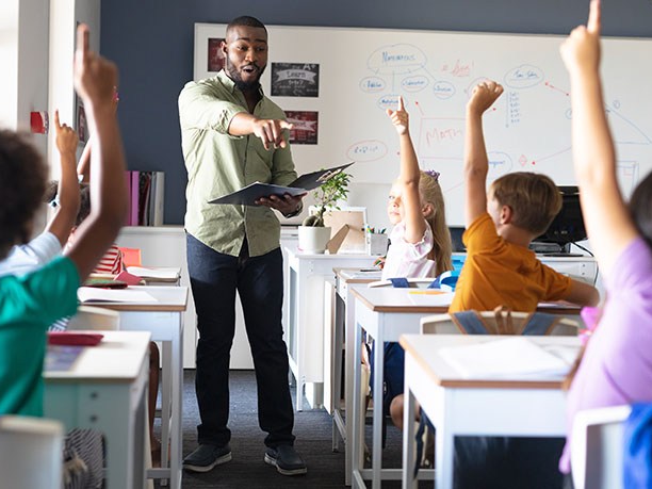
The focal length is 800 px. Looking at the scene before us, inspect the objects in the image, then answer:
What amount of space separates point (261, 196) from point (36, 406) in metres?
1.62

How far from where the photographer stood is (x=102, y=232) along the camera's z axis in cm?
130

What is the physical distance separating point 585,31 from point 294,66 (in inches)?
158

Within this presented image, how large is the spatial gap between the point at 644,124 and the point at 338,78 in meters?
2.10

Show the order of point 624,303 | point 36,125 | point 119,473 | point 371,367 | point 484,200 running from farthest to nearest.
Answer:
1. point 36,125
2. point 371,367
3. point 484,200
4. point 119,473
5. point 624,303

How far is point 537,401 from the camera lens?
4.57 feet

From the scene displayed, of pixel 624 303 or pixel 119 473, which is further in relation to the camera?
pixel 119 473

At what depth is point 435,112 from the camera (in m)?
5.25

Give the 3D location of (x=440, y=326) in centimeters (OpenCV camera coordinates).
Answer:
(28, 20, 193)

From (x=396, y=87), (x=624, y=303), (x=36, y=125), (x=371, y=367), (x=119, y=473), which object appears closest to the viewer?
(x=624, y=303)

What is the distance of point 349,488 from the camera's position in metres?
2.86

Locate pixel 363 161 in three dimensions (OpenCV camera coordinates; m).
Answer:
(0.25, -0.55, 5.25)

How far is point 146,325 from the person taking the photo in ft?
7.67

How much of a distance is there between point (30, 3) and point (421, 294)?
8.13ft

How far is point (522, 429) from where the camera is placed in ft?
4.61

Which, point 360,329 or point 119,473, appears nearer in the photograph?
point 119,473

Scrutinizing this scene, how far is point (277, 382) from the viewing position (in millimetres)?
3054

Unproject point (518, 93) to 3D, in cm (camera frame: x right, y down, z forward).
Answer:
(128, -101, 530)

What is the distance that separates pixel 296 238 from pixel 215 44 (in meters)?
1.34

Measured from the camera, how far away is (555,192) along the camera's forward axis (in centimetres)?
218

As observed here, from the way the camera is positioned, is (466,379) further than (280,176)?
No

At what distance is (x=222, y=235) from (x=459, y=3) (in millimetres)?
3248

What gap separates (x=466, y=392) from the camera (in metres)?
1.39
